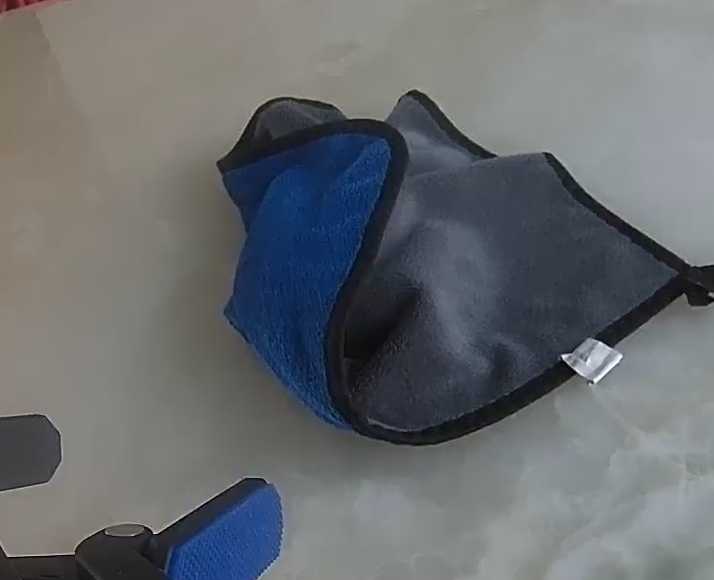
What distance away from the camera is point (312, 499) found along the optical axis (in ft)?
0.984

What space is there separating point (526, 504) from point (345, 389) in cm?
8.6

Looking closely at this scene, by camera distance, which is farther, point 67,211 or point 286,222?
point 67,211

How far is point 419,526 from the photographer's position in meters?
0.279

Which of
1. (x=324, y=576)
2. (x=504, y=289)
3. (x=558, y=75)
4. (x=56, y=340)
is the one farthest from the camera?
(x=558, y=75)

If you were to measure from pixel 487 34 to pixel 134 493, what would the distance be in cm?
41.5

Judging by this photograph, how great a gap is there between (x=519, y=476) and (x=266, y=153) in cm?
24.4

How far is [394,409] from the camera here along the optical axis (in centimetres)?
30.5

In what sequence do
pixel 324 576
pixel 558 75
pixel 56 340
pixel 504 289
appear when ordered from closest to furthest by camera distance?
1. pixel 324 576
2. pixel 504 289
3. pixel 56 340
4. pixel 558 75

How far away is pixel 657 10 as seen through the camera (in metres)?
0.514

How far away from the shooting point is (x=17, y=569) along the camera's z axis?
0.278 feet

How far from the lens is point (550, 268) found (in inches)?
13.52

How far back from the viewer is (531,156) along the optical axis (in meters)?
0.380

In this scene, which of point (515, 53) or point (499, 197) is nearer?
point (499, 197)

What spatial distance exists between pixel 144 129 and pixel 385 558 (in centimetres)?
41.4

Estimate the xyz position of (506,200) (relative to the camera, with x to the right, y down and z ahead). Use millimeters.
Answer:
(78, -48, 372)

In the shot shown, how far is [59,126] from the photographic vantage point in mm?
615

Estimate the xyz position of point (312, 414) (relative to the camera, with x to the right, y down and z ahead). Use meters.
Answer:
(-0.022, 0.057, 0.330)

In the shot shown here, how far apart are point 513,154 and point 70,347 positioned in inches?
11.44

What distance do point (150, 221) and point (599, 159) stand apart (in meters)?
0.290

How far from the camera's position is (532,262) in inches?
13.75

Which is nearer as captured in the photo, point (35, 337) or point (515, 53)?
point (35, 337)

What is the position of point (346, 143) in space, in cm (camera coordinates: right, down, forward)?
(-0.7, -8.1, 39.8)
